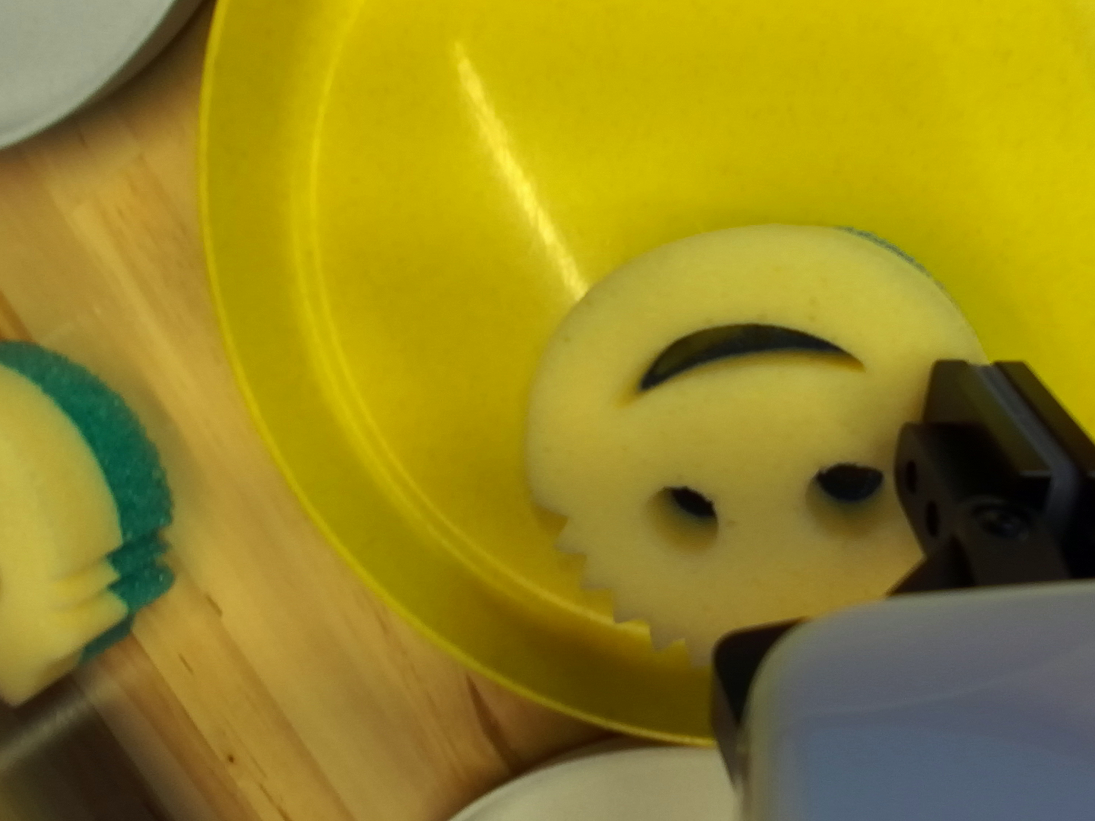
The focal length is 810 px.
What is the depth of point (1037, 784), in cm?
6.2
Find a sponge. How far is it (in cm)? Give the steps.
Position in the image: (47, 497)
Endpoints: (47, 350), (47, 683)
Span in pixels = 683 - 350 = 333 px
Physical span ≈ 10.0 cm
Depth = focal length * physical span / span in pixels = 810 * 10.0 / 333 = 24.3 cm
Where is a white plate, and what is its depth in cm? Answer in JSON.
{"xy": [26, 58], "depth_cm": 22.5}
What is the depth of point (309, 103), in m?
0.21
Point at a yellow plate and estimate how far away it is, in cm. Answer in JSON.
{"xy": [468, 147], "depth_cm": 20.8}
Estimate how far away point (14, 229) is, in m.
0.24
